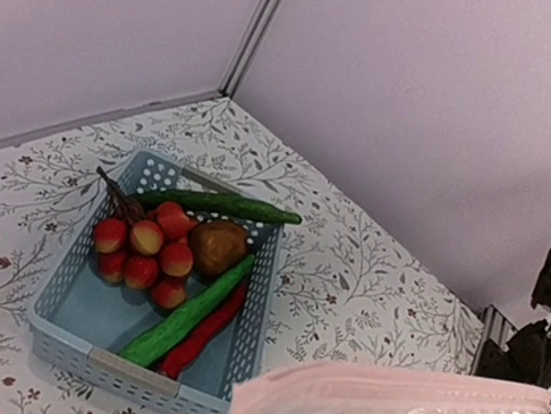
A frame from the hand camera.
1. the spot at pixel column 451, row 225 or the spot at pixel column 116, row 57 nearer to camera
Reply in plain English.
Depth-wise, of the spot at pixel column 451, row 225 and the spot at pixel column 116, row 57, the nearer is the spot at pixel column 116, row 57.
2. How much distance separates the camera from the spot at pixel column 320, row 257? Roughly is fine. Reply in plain English.
From where the picture was taken, the spot at pixel column 320, row 257 is about 69 centimeters away.
3. Estimate the true distance between the spot at pixel column 16, row 7 and the spot at pixel column 320, row 257. Roughly is fine. Reply in plain English.
The distance of the spot at pixel column 16, row 7 from the spot at pixel column 320, row 257 is about 56 centimeters.
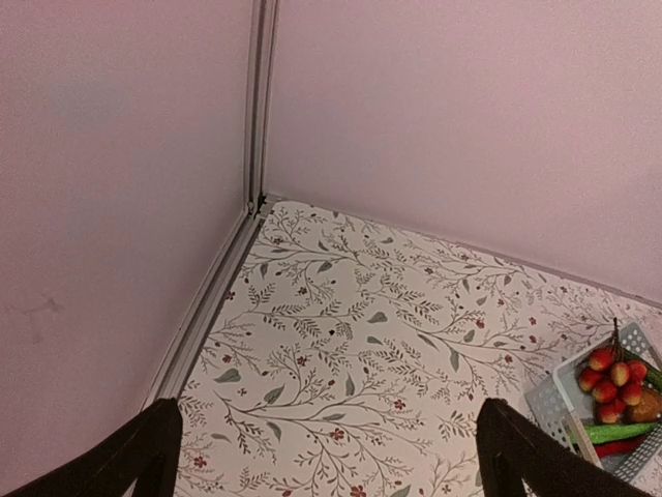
4. the spot at pixel column 418, row 408 or the spot at pixel column 424, row 205 nearer to camera
Reply in plain English.
Depth-wise, of the spot at pixel column 418, row 408 and the spot at pixel column 424, row 205, the nearer is the spot at pixel column 418, row 408.
5. How much distance separates the camera from the spot at pixel column 206, row 413? Roughly is fine. Reply in plain English.
From where the picture was taken, the spot at pixel column 206, row 413 is about 37 centimeters away.
6. Estimate the true distance between the spot at pixel column 418, row 408 and the spot at pixel column 424, row 205. Roughly is fine. Reply in plain English.
The distance of the spot at pixel column 418, row 408 from the spot at pixel column 424, row 205 is about 36 centimeters.
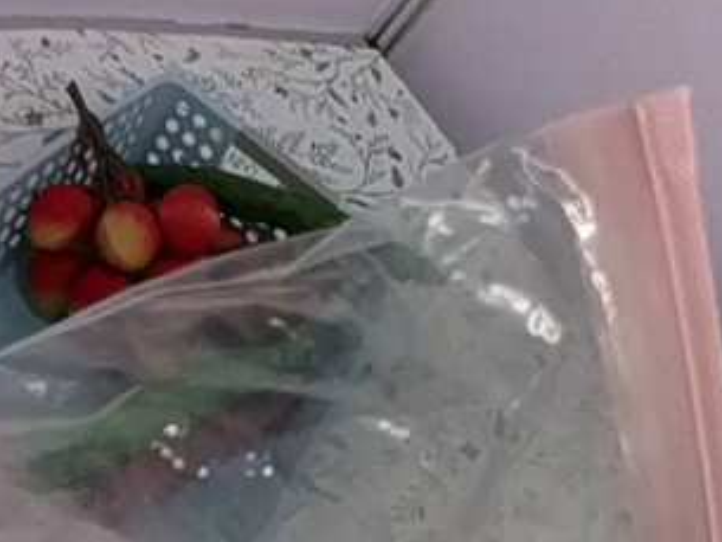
7. the spot at pixel column 512, row 72 or the spot at pixel column 680, row 53 nearer to camera
Reply in plain English.
Depth-wise, of the spot at pixel column 512, row 72 and the spot at pixel column 680, row 53, the nearer is the spot at pixel column 680, row 53.
8. How much distance separates the camera from the spot at pixel column 538, row 60? Roughly is fine. Reply in plain English.
From where the picture was taken, the spot at pixel column 538, row 60 is about 84 centimeters away.
9. Estimate the true distance between the spot at pixel column 91, row 136 and the spot at pixel column 680, row 53. Roughly is fine. Reply in plain English.
The distance of the spot at pixel column 91, row 136 from the spot at pixel column 680, row 53 is about 57 centimeters.
